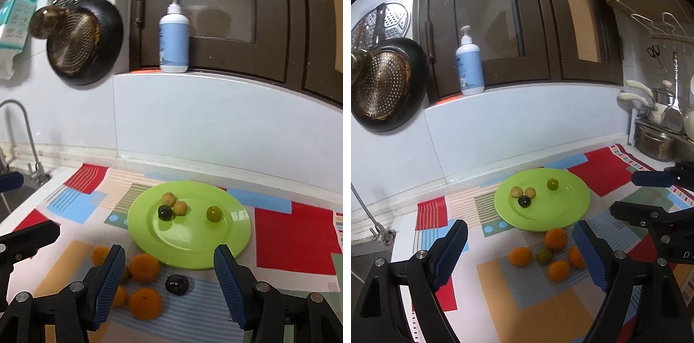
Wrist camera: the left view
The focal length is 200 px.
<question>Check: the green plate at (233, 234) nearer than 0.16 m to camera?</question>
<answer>no</answer>
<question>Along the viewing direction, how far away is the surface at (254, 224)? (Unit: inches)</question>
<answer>about 13.7 in</answer>
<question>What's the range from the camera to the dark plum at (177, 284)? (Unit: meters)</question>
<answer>about 0.218 m</answer>
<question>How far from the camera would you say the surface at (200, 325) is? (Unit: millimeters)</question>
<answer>about 185 mm</answer>
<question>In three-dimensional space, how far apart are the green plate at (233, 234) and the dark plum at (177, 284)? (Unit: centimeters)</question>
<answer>about 13.8 cm</answer>
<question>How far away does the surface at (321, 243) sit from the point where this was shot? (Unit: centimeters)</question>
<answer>about 29.6 cm</answer>
